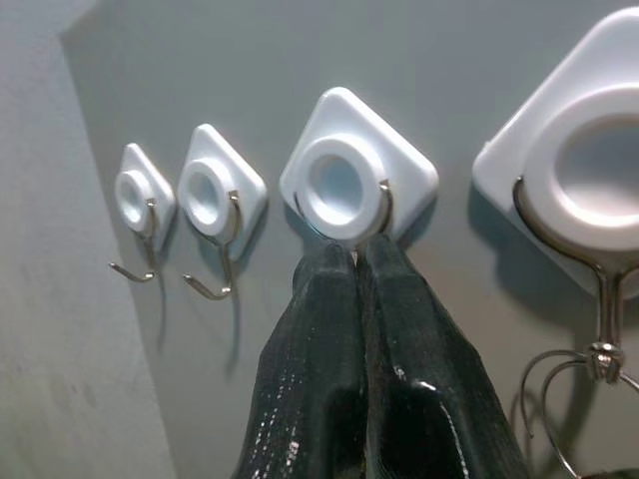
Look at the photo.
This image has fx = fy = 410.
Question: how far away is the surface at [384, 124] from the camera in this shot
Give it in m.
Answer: Maybe 0.103 metres.

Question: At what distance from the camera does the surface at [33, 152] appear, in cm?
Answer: 27.8 centimetres, roughly.

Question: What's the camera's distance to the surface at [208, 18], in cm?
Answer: Looks like 13.4 centimetres.

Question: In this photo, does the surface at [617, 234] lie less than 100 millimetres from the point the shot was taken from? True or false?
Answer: True.

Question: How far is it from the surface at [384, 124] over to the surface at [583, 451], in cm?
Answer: 9.0 centimetres

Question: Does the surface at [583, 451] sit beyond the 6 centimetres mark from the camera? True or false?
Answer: True.

